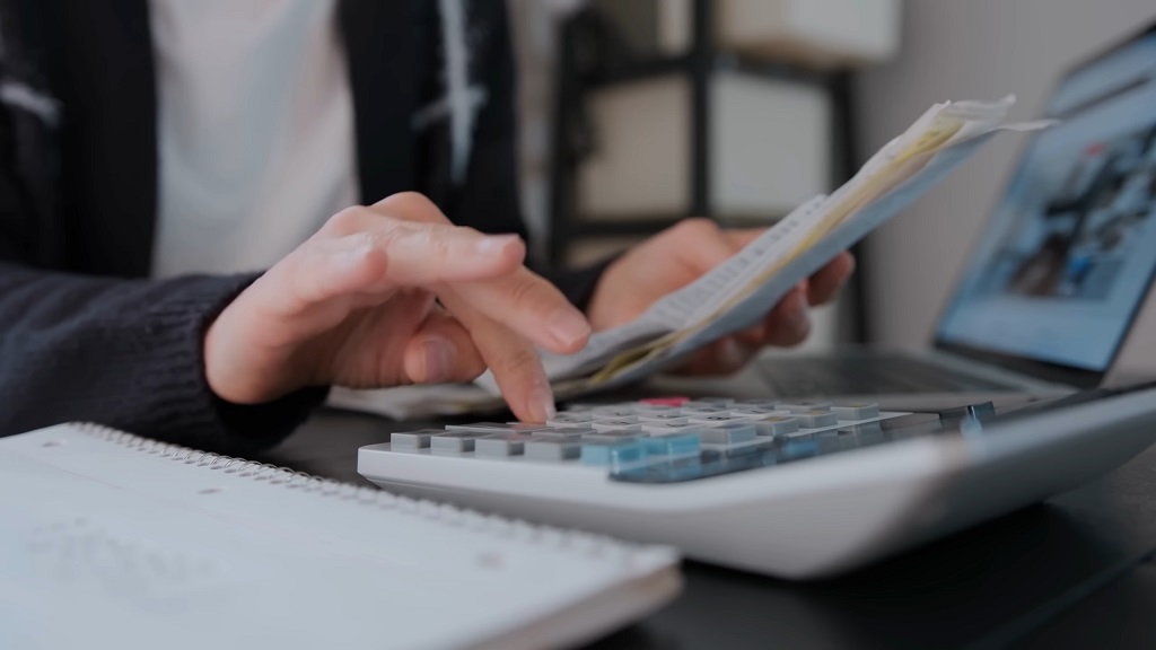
the notebook spiral binding at <368, 497> vs point <705, 308> nearer camera ... The notebook spiral binding at <368, 497>.
camera-to-sweater sleeve cuff at <194, 383> distance ... 49.7 centimeters.
Euclidean point <705, 308>–the notebook spiral binding at <368, 497> ... 25.2 centimeters.
